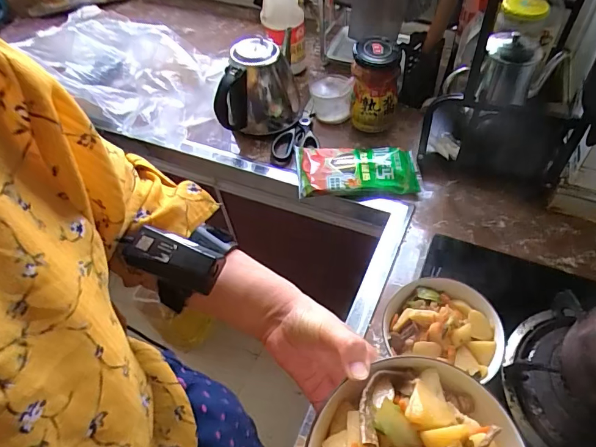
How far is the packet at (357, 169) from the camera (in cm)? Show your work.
Edges: (297, 172), (417, 170)
True size ~ 20.8 cm
Size in pixels = sqrt((417 - 297)**2 + (172 - 170)**2) = 120 px
Focal length ~ 420 px
Distance from the camera = focal length * true size / size in pixels = 420 * 20.8 / 120 = 72.8 cm
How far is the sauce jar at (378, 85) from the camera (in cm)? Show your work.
Edges: (377, 37), (373, 133)
True size ~ 17.3 cm
Size in pixels = sqrt((377 - 373)**2 + (133 - 37)**2) = 96 px
Distance from the camera = focal length * true size / size in pixels = 420 * 17.3 / 96 = 75.7 cm
